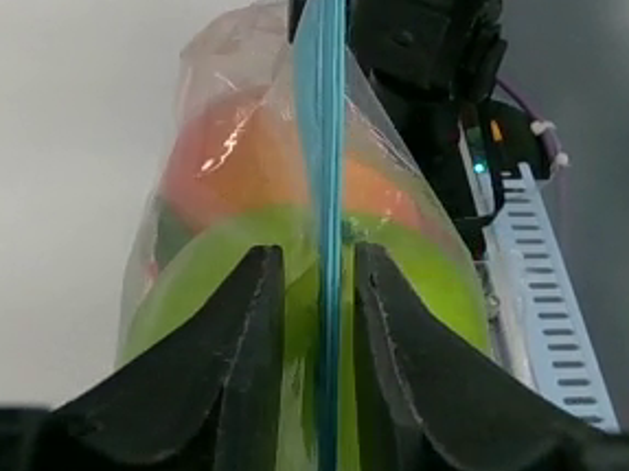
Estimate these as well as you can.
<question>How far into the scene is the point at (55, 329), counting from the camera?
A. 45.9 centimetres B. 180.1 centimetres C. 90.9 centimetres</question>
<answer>A</answer>
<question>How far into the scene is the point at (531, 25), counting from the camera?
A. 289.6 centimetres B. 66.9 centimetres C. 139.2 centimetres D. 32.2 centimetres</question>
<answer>B</answer>
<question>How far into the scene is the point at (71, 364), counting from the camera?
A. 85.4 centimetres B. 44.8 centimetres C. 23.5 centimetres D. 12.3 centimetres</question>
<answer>B</answer>
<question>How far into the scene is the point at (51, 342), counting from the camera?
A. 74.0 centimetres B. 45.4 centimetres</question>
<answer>B</answer>
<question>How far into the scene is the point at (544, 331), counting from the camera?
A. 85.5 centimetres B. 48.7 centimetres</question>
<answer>B</answer>
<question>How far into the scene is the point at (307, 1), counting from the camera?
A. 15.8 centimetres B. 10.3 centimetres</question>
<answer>A</answer>
